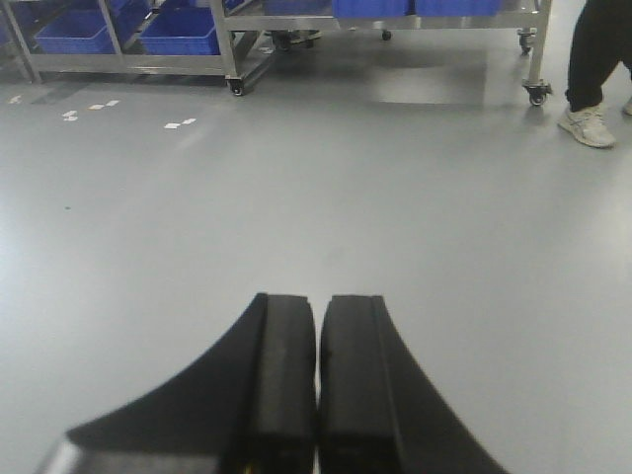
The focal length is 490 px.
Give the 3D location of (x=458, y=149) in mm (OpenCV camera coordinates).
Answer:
(587, -250, 1867)

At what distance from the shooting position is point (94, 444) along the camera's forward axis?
7.0 cm

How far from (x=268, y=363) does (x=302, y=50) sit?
299.3cm

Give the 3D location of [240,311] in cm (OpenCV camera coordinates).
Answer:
(-17.0, 25.6, 129.7)

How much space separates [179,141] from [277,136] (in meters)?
0.43

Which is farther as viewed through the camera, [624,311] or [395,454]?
[624,311]

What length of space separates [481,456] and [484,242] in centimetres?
144.9

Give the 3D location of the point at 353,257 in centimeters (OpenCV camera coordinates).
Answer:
(14.2, 12.4, 143.1)

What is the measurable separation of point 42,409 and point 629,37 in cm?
199.6

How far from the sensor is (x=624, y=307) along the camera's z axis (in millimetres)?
1209

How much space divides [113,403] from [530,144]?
163.4cm

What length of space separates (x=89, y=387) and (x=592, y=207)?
1502 millimetres

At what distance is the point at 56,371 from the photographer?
1.19 meters

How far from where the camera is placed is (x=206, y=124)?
2.22m

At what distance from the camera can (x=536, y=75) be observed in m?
2.01

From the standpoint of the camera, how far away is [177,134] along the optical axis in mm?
2166

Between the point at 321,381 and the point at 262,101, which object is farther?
the point at 262,101

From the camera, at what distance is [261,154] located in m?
1.96

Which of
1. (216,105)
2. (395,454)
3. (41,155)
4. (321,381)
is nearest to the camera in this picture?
(395,454)

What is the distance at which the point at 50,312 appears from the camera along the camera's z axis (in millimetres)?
1353

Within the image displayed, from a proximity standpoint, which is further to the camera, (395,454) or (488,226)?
(488,226)

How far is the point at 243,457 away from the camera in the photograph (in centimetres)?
8.0

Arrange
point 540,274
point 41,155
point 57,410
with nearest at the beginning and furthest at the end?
point 57,410, point 540,274, point 41,155
